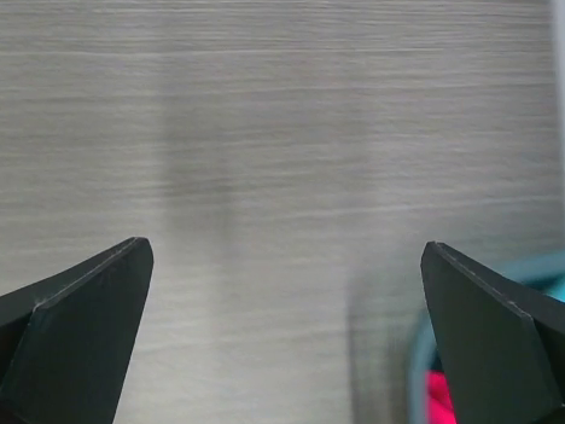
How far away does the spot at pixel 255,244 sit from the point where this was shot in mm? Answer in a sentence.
I'd estimate 359 mm.

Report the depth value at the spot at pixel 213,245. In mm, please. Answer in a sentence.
I'd estimate 354 mm.

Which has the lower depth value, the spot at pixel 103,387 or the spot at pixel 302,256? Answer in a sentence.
The spot at pixel 103,387 is nearer.

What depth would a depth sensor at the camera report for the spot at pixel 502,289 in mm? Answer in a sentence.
Its depth is about 101 mm.

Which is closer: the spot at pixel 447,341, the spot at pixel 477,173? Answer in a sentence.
The spot at pixel 447,341 sits closer.

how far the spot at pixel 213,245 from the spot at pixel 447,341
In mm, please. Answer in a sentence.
It's about 248 mm.

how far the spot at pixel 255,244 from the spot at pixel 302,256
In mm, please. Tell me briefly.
About 37 mm.

